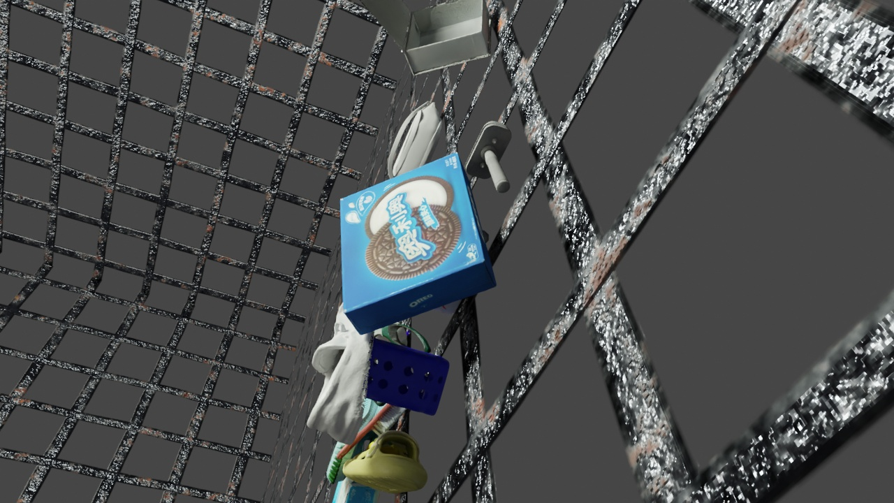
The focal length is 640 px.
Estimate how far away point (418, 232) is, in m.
0.863
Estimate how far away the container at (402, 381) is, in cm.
90.4
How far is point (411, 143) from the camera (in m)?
1.502
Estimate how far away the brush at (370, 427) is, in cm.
96.2
